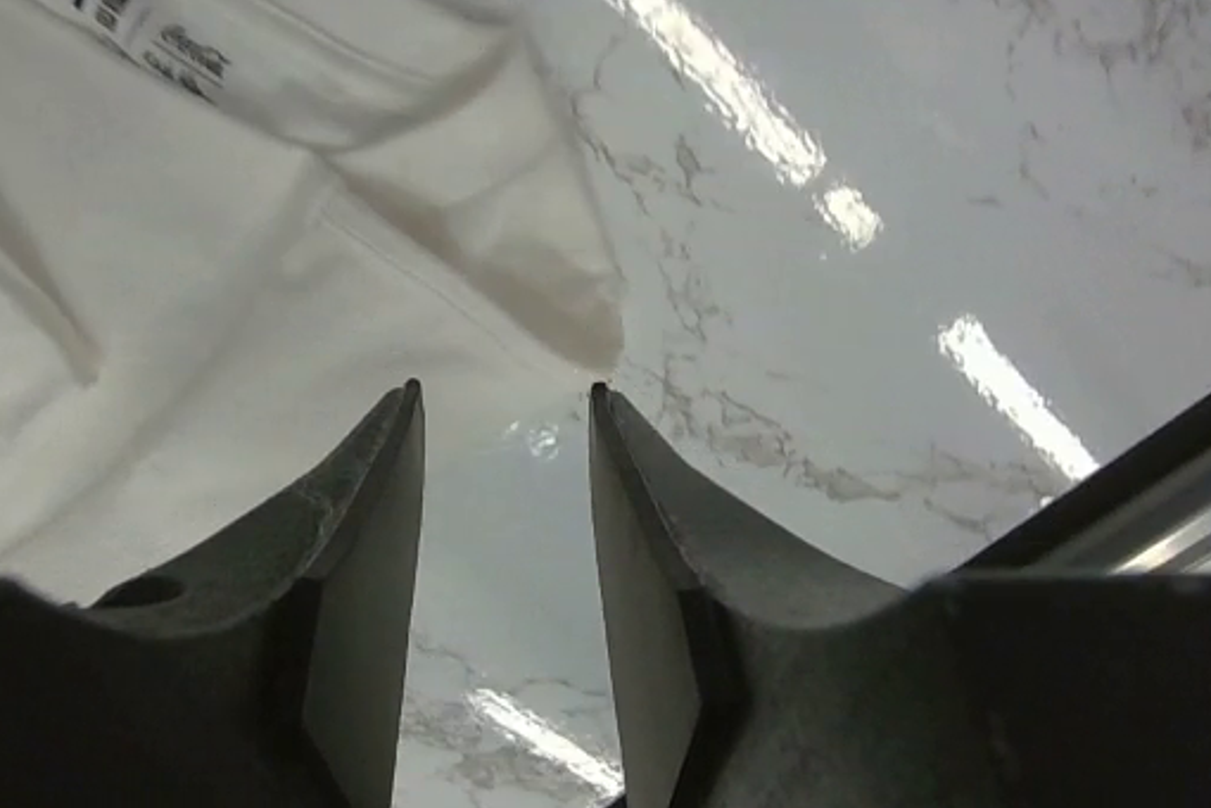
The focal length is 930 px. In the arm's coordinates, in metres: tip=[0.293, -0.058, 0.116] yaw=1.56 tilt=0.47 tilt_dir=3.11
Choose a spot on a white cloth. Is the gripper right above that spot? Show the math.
White cloth: at (89, 288)
Spot straight below the gripper: (501, 206)
Gap right in the image ≈ -0.113 m
Gap up in the image ≈ -0.022 m
Image right, in the arm's axes = (cos(yaw), sin(yaw)) = (cos(1.56), sin(1.56)) = (0.011, 1.000)
Image up, in the arm's axes = (-sin(yaw), cos(yaw)) = (-1.000, 0.011)
Move = gap right × image right + gap up × image up = -0.113 × (0.011, 1.000) + (-0.022) × (-1.000, 0.011) = (0.021, -0.113) m
Goal = tip + move = (0.293, -0.058) + (0.021, -0.113) = (0.314, -0.171) m
Length of the move = √(0.021² + (-0.113)²) = 0.115 m
Lined up (within 0.02 m)? 0.115 ≥ 0.02, so no
